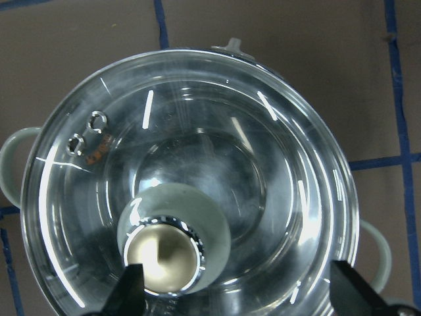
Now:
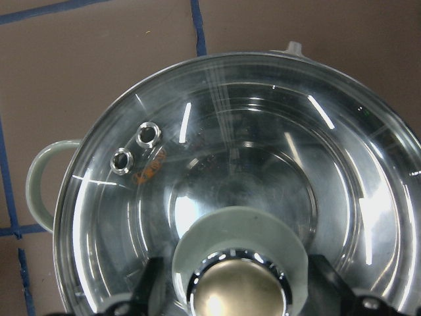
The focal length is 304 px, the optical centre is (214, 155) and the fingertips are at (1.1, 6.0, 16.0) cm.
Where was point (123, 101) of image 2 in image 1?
[77, 93]
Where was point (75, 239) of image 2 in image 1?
[42, 213]
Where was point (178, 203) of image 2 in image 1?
[142, 181]
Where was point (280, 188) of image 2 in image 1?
[232, 170]
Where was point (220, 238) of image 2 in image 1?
[154, 207]
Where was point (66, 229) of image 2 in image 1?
[32, 205]
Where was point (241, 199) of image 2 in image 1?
[196, 179]
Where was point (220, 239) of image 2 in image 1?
[154, 208]
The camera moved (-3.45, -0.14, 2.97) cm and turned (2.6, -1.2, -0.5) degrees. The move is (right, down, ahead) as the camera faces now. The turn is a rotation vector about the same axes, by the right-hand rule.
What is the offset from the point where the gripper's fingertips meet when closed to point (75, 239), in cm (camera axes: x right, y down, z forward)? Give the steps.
In image 1: (42, 213)
Lens distortion: small
Corrected for the turn = (42, 213) rotated by (-2.6, 1.2, 0.5) degrees = (48, 225)
Parallax in x = 48 - 75 = -27 px
Pixels from centre = 48 - 214 = -166 px
Depth = (focal length * move right - pixels from centre * move ahead) / parallax = (304 * (-3.45) - (-166) * 2.97) / (-27) = (-1048.8 - (-493.02)) / (-27) = -555.78 / (-27) = 20.6 cm
Right of the camera = (x - centre x) * depth / focal length = (75 - 214) * 20.6 / 304 = -9.4 cm
Down from the camera = (y - centre y) * depth / focal length = (239 - 155) * 20.6 / 304 = 5.7 cm
Offset = (right, down, depth) - fingertips = (-9.4, 5.7, 20.6) - (1.1, 6.0, 16.0) = (-10.5, -0.3, 4.6) cm
Is that point where the fingertips would close? no
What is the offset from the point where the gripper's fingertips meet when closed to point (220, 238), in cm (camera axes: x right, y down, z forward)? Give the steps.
In image 1: (154, 207)
Lens distortion: small
Corrected for the turn = (154, 207) rotated by (-2.6, 1.2, 0.5) degrees = (160, 221)
Parallax in x = 160 - 220 = -60 px
Pixels from centre = 160 - 214 = -54 px
Depth = (focal length * move right - pixels from centre * move ahead) / parallax = (304 * (-3.45) - (-54) * 2.97) / (-60) = (-1048.8 - (-160.38)) / (-60) = -888.42 / (-60) = 14.8 cm
Right of the camera = (x - centre x) * depth / focal length = (220 - 214) * 14.8 / 304 = 0.3 cm
Down from the camera = (y - centre y) * depth / focal length = (238 - 155) * 14.8 / 304 = 4.0 cm
Offset = (right, down, depth) - fingertips = (0.3, 4.0, 14.8) - (1.1, 6.0, 16.0) = (-0.8, -2.0, -1.2) cm
Is that point where the fingertips would close? no
